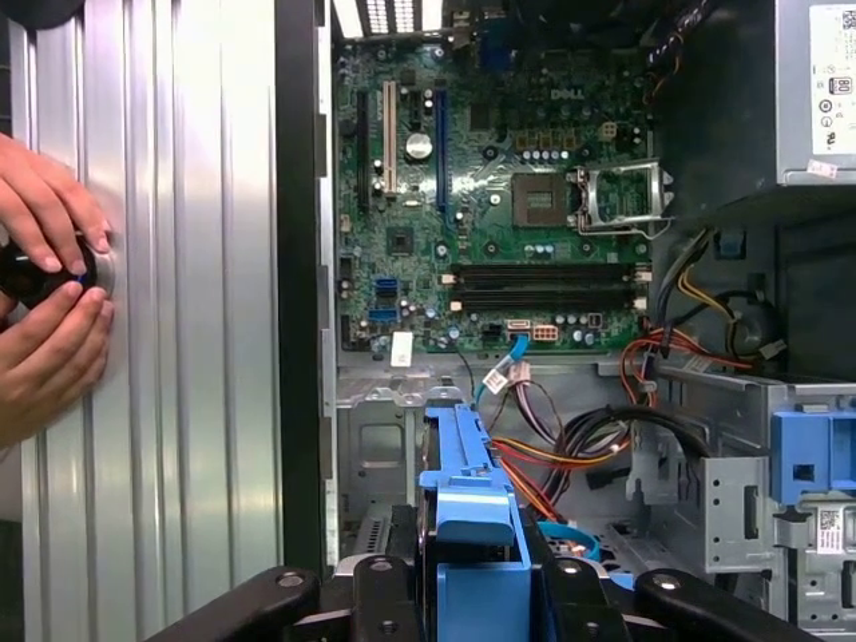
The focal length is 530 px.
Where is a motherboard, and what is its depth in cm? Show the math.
Location: (468, 147)
Opposite edges: (493, 52), (493, 349)
Apparent size = 349 − 52 = 297 px
Physical size ≈ 23.1 cm
Depth = focal length × physical size / apparent size = 530 × 23.1 / 297 = 41.2 cm
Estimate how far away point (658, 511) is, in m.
0.40
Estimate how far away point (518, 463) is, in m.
0.41
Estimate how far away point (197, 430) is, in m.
0.43
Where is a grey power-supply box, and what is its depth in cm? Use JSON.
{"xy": [756, 110], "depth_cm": 29.0}
